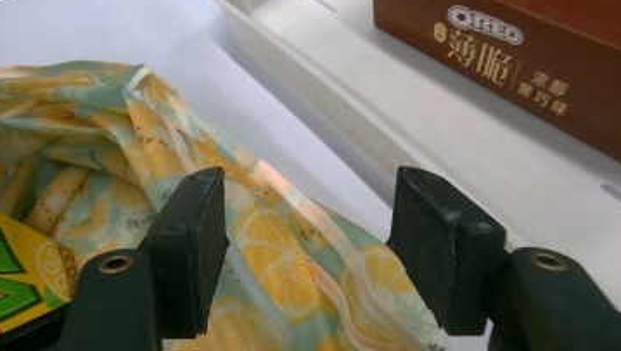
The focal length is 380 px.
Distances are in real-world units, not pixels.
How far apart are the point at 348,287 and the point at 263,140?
12.2cm

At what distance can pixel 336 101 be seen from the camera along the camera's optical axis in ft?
0.652

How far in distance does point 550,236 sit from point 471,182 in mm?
41

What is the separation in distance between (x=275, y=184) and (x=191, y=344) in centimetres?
8.6

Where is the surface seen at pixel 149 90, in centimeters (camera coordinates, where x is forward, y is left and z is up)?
(20.5, 9.0, 4.7)

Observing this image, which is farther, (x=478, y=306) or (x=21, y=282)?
(x=21, y=282)

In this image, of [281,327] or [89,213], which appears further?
[89,213]

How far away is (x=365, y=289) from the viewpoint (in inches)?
4.87

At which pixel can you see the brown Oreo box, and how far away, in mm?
[526,56], 186 mm

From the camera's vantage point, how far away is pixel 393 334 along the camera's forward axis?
0.114m

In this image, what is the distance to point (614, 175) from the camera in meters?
0.184

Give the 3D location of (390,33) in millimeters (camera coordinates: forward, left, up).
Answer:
(257, -53, 95)

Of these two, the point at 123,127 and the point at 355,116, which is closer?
the point at 123,127

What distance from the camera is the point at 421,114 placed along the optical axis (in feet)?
0.724

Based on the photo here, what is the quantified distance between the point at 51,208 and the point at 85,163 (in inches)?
1.35

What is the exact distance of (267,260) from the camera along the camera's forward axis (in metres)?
0.136

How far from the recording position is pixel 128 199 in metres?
0.215

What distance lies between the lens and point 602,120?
0.177 meters
